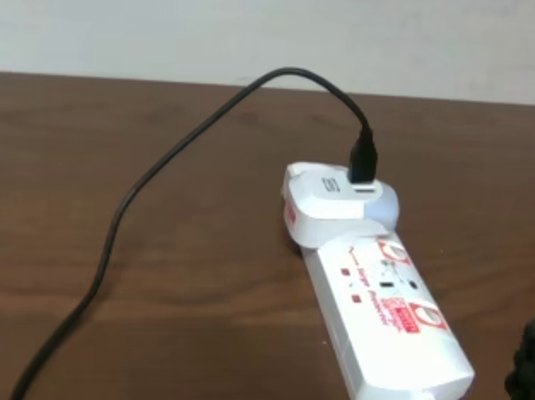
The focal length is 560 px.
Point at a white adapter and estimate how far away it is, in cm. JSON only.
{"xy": [407, 368], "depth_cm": 27.5}
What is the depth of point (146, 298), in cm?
33.3
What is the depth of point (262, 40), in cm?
60.2
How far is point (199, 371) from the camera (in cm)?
29.0
